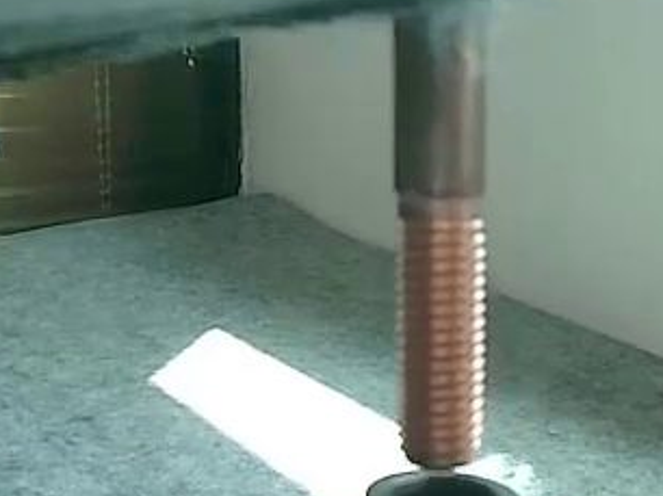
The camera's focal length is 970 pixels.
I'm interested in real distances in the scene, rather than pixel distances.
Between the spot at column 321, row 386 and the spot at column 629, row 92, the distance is 234 mm.
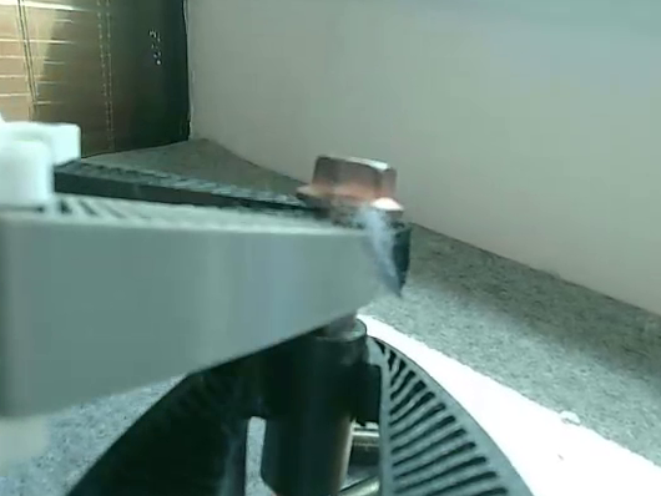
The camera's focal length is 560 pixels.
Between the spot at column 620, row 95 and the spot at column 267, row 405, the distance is 405 mm.
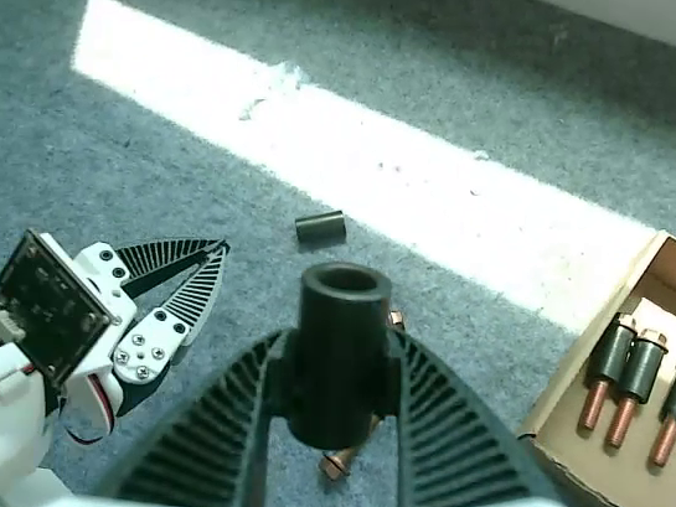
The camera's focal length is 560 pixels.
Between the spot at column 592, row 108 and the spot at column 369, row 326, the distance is 398 mm.
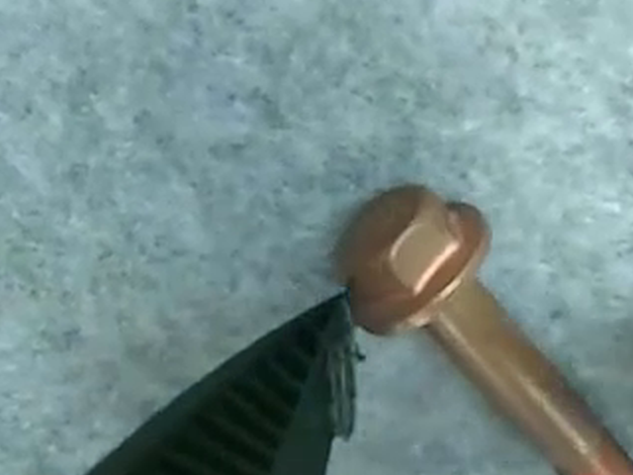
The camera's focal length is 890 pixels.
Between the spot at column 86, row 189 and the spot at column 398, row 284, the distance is 47 mm.
